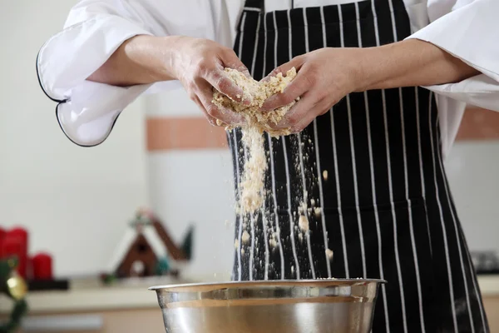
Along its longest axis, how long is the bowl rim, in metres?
0.36 m.
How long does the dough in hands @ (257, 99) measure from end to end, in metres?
0.13 m.
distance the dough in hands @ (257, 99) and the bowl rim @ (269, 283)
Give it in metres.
0.35 m.
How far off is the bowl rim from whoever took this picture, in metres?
1.58 m.
